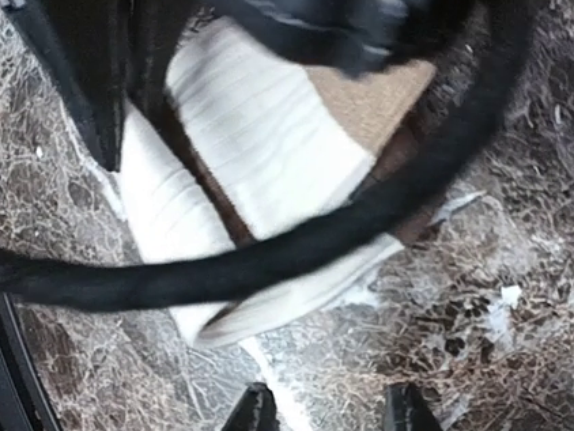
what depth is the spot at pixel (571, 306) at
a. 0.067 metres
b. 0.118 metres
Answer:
b
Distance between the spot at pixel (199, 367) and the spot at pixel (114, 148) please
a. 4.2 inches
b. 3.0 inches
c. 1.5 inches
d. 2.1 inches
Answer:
b
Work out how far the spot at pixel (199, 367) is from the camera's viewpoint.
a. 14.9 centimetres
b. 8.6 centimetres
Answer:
a
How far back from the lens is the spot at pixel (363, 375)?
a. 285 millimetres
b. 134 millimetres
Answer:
b
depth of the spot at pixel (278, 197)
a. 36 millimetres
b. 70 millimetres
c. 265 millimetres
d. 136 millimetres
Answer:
d
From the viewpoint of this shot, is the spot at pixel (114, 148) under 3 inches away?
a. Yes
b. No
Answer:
b
